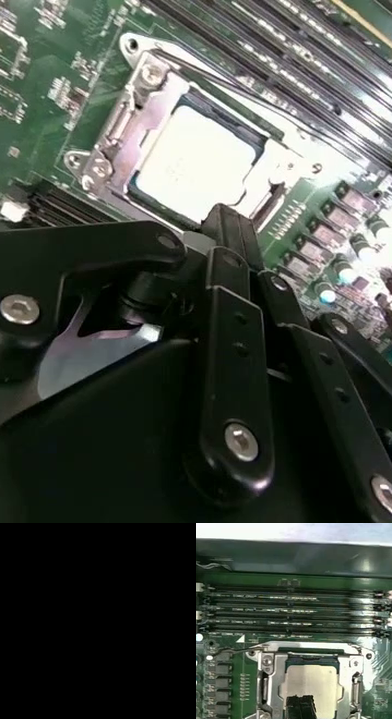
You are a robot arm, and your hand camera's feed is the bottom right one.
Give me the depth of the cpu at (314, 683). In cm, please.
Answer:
20.6
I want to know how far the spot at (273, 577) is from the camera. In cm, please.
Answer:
20.4
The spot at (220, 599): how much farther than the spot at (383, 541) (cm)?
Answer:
14.1
